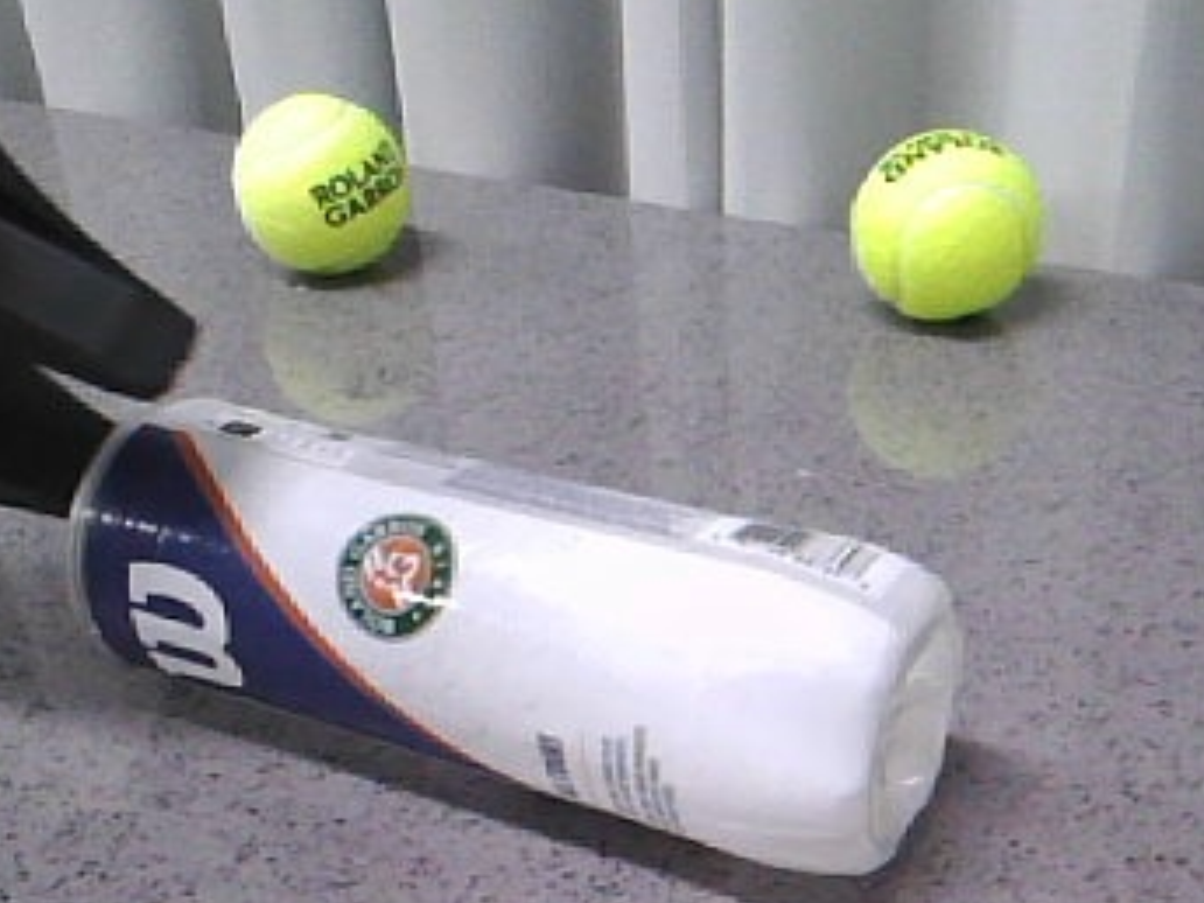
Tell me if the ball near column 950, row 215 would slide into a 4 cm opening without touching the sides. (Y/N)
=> N
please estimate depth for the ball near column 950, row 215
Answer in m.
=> 0.598 m
